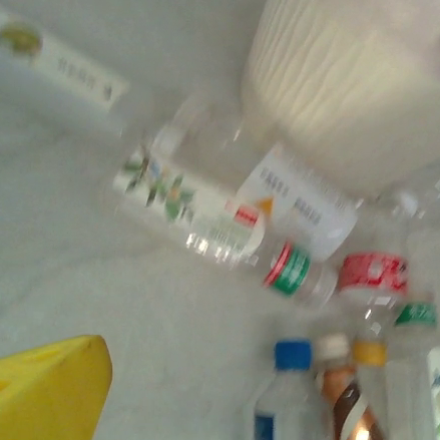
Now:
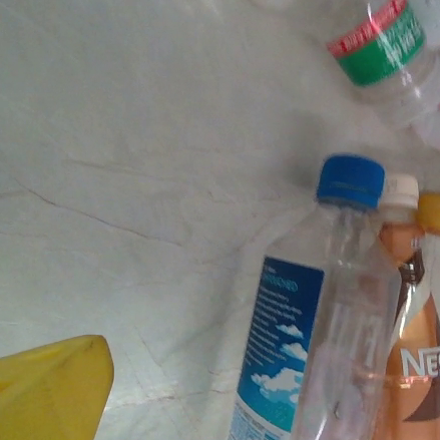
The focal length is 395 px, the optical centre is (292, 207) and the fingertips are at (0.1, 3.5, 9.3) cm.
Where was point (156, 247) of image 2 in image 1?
[191, 421]
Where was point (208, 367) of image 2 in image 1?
out of view
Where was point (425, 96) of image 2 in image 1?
[322, 291]
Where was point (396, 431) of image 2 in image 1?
out of view
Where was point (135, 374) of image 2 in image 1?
out of view
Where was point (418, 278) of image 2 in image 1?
[355, 400]
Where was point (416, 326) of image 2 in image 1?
[356, 433]
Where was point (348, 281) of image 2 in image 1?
[293, 418]
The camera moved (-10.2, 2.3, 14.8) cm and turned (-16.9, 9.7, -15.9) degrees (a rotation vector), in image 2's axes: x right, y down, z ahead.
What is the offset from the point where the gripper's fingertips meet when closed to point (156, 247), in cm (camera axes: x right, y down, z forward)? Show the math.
Same point in image 1: (191, 421)
Lens distortion: small
Without the rotation = (191, 421) rotated by (16.9, -9.7, 15.9) degrees = (91, 256)
Shift in x = 91 - 156 = -65 px
Pixels from centre = 91 - 292 = -201 px
Depth = (focal length * move right - pixels from centre * move ahead) / shift = (395 * (-10.2) - (-201) * 14.8) / (-65) = (-4029 - (-2974.8)) / (-65) = -1054.2 / (-65) = 16.2 cm
Right of the camera = (x - centre x) * depth / focal length = (156 - 292) * 16.2 / 395 = -5.6 cm
Down from the camera = (y - centre y) * depth / focal length = (247 - 207) * 16.2 / 395 = 1.6 cm
From the fingertips = (right, down, depth) - fingertips = (-5.6, 1.6, 16.2) - (0.1, 3.5, 9.3) = (-5.7, -1.9, 6.9) cm
Between the fingers? no
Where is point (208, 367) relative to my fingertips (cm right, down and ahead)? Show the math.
Same point in image 1: out of view, so can't triangulate
Depth by eye ~ 18.1 cm
Right of the camera = (x - centre x) * depth / focal length = (208 - 292) * 18.1 / 395 = -3.8 cm
Down from the camera = (y - centre y) * depth / focal length = (367 - 207) * 18.1 / 395 = 7.3 cm
From the fingertips = (right, down, depth) - fingertips = (-3.8, 7.3, 18.1) - (0.1, 3.5, 9.3) = (-3.9, 3.8, 8.8) cm
Between the fingers? no
